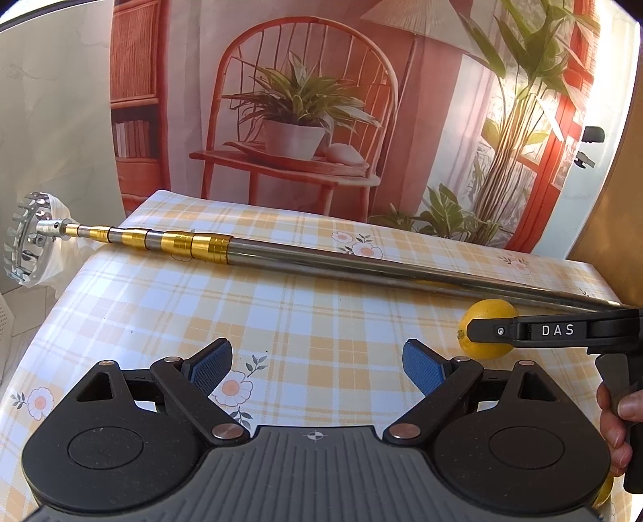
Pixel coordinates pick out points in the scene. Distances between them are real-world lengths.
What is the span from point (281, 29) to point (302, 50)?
2.67 inches

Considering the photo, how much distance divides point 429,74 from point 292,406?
64.6cm

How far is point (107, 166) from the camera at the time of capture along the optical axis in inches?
31.24

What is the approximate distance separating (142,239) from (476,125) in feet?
2.23

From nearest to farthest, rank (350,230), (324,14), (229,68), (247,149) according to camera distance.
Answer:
(350,230) → (324,14) → (229,68) → (247,149)

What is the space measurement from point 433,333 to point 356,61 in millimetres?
547

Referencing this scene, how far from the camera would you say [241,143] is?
2.135ft

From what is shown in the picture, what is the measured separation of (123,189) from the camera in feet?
2.44

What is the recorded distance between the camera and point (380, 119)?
58.7 cm

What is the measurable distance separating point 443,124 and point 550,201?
37.5cm

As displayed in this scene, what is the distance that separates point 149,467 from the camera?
43mm

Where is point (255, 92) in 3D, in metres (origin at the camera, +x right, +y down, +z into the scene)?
(-0.132, -0.392, 0.570)

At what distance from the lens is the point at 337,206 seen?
2.390 feet

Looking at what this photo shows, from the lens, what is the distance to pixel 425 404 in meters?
0.07

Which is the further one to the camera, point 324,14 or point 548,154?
point 548,154

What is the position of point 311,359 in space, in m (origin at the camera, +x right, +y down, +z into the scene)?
(-0.004, 0.072, 0.235)

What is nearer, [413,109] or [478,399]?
[478,399]

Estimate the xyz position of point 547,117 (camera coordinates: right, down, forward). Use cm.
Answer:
(55.4, -36.7, 48.5)

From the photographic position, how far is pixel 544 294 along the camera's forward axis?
30.9 cm

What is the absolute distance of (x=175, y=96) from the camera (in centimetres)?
57.3

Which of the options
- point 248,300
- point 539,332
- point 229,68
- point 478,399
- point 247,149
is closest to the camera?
point 478,399

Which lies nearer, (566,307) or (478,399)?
(478,399)

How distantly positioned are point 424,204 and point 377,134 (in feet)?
0.69
